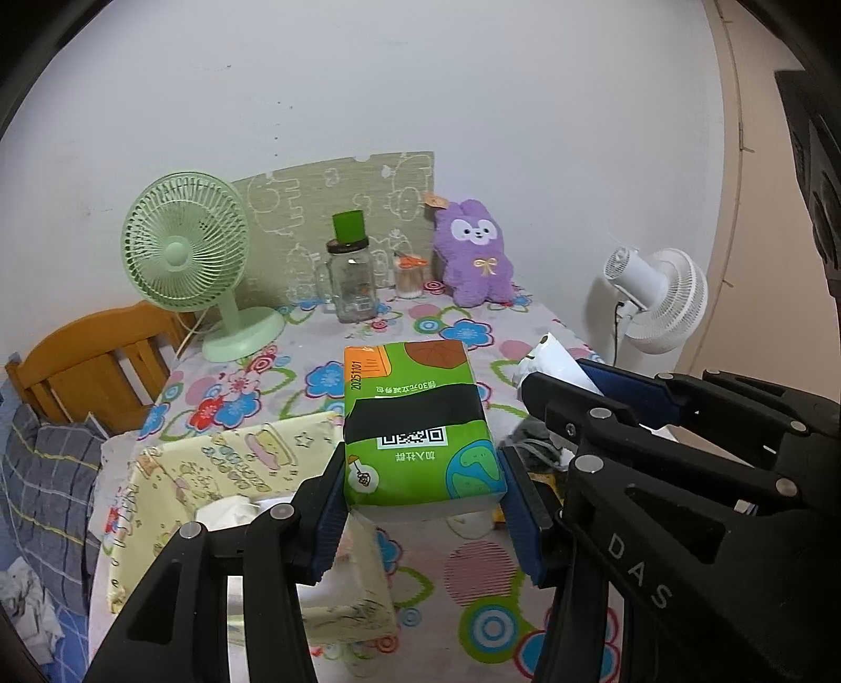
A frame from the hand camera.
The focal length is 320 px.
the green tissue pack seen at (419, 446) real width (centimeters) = 5
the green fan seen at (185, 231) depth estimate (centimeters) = 31
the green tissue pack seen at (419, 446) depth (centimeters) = 10
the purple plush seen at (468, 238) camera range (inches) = 22
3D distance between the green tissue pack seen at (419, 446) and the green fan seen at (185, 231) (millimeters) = 422
